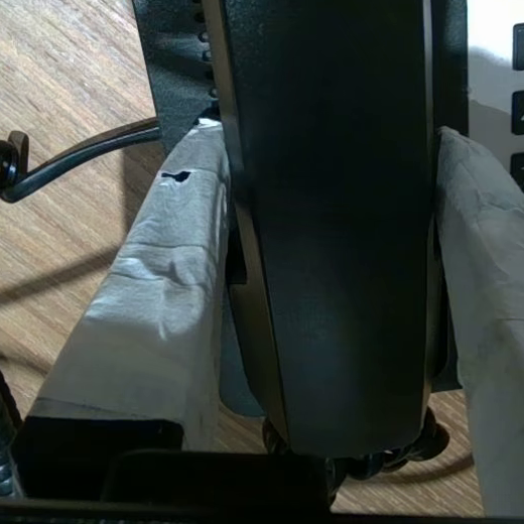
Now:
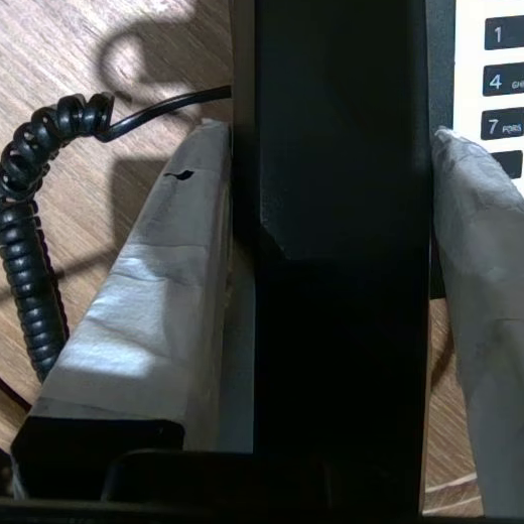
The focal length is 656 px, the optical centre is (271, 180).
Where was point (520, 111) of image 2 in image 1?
out of view
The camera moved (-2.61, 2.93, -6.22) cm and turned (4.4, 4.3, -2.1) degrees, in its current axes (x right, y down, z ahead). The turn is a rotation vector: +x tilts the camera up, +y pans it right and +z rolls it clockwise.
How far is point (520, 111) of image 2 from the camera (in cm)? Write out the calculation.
Match in image 1: out of view, so can't triangulate
Estimated depth: about 20.7 cm
